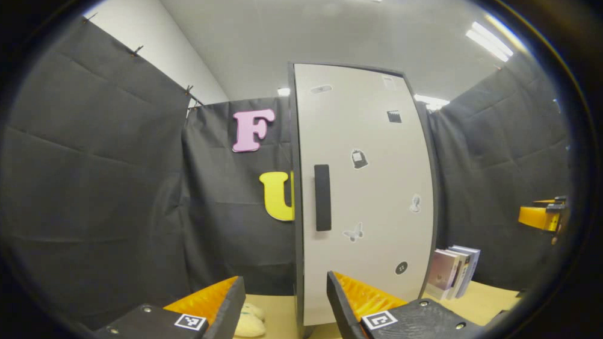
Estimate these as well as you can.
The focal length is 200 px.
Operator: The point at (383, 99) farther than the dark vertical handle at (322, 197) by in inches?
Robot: 3.0
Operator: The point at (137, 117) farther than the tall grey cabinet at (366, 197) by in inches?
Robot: 9.8
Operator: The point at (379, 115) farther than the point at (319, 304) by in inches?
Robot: 4.3
